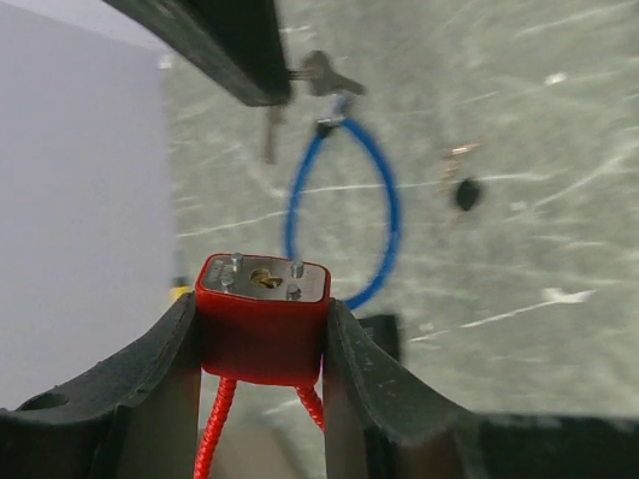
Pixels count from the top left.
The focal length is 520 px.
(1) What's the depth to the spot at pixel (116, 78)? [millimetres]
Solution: approximately 916 millimetres
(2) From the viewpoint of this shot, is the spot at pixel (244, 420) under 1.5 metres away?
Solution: yes
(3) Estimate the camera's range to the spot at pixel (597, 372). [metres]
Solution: approximately 0.396 metres
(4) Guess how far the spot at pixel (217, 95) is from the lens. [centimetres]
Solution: approximately 83.0 centimetres
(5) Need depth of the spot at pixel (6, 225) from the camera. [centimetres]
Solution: approximately 70.2 centimetres
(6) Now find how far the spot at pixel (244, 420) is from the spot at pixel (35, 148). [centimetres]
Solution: approximately 51.4 centimetres
